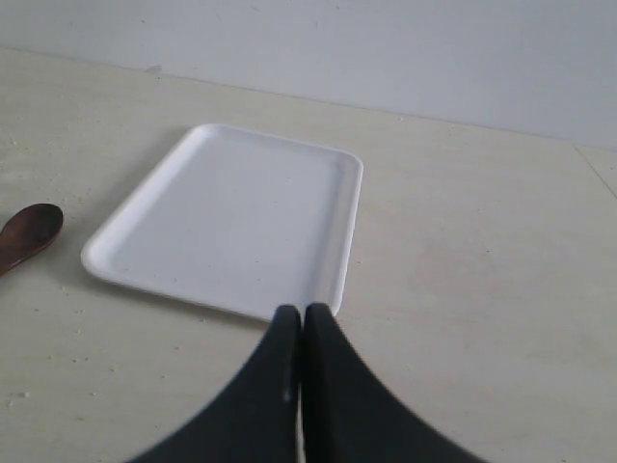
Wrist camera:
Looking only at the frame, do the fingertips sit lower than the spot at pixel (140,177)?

Yes.

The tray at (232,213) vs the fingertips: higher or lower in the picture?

Higher.

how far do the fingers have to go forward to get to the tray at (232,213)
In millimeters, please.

300 millimeters.

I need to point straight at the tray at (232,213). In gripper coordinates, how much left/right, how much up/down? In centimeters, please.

Left 6 centimeters and down 8 centimeters.

